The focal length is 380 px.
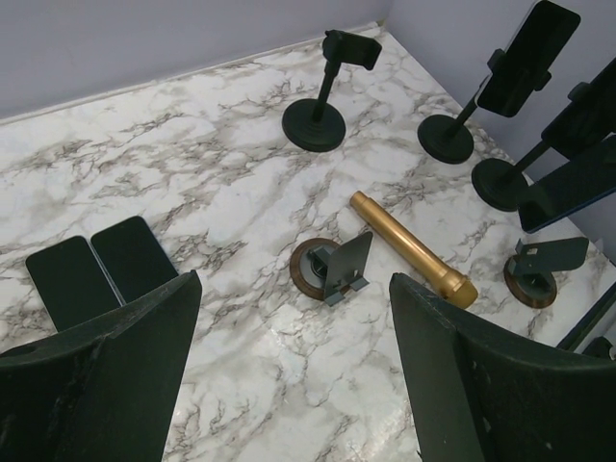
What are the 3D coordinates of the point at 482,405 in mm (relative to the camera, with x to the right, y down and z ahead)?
(33, 33, 72)

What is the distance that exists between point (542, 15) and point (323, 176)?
361 millimetres

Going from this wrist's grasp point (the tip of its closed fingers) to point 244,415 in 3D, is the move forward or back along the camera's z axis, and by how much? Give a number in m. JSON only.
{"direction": "forward", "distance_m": 0.284}

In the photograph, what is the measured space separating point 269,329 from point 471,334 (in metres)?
0.421

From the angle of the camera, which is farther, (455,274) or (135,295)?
(455,274)

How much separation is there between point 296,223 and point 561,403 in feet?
1.705

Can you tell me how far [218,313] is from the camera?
18.85 inches

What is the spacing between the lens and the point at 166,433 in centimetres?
11.7

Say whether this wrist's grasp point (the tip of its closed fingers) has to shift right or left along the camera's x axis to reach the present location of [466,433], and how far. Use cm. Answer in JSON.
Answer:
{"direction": "right", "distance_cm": 4.0}

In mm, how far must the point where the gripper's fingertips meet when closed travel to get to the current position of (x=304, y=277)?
371

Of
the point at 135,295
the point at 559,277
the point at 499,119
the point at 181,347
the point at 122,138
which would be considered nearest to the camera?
the point at 181,347

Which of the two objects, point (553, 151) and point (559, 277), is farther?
point (553, 151)

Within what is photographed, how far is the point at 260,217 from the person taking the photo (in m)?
0.557

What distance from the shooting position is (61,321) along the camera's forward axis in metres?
0.425

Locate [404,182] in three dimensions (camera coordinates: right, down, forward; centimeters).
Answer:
(16.3, -9.2, 65.4)

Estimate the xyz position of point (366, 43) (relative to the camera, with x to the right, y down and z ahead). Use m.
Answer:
(0.073, -0.252, 0.493)

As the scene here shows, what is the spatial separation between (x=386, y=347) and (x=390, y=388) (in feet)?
0.168

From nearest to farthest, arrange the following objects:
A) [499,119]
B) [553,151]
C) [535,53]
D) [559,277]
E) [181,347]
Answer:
1. [181,347]
2. [535,53]
3. [559,277]
4. [553,151]
5. [499,119]

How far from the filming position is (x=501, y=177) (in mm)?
687

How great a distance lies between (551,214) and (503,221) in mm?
192

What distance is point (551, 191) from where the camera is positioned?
48.5cm

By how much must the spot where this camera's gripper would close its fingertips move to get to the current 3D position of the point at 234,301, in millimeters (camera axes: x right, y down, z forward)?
(-93, 67, 342)

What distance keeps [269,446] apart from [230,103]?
1.719 feet

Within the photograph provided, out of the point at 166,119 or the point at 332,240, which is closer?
the point at 332,240

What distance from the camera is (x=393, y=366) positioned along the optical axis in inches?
19.67

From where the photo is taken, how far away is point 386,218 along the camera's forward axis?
0.571 m

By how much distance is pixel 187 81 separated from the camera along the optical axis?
64.7cm
